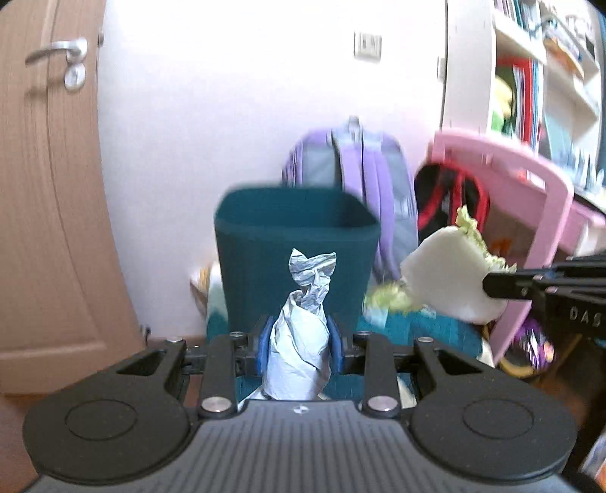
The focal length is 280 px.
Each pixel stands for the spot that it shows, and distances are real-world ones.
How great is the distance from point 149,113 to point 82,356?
74.1 centimetres

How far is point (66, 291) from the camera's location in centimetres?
55.1

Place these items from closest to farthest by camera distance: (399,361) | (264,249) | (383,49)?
(399,361)
(264,249)
(383,49)

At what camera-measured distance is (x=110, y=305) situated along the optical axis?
63.3 centimetres

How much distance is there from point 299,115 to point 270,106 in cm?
7.8

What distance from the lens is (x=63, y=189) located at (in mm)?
458

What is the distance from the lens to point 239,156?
27.55 inches

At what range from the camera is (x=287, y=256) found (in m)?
0.321

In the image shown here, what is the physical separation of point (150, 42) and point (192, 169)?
376 millimetres

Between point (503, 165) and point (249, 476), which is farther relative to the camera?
point (503, 165)

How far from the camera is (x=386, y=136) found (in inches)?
27.01

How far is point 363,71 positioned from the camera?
2.160 ft

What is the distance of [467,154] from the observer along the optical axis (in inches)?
26.57

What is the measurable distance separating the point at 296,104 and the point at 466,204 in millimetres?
515

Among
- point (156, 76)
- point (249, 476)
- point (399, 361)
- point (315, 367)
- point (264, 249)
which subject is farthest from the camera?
point (156, 76)

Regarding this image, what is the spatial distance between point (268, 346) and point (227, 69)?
701 millimetres

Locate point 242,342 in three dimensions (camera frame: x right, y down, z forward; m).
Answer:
(-0.023, 0.035, 0.105)

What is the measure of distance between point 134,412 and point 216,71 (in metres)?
0.737

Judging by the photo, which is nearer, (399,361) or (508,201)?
(399,361)

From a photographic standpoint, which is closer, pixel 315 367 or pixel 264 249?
pixel 315 367

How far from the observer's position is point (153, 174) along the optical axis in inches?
25.82

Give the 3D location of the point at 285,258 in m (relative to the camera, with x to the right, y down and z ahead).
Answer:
(-0.018, 0.007, 0.323)

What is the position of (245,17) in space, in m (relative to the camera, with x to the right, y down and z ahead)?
(-0.139, -0.591, 0.522)
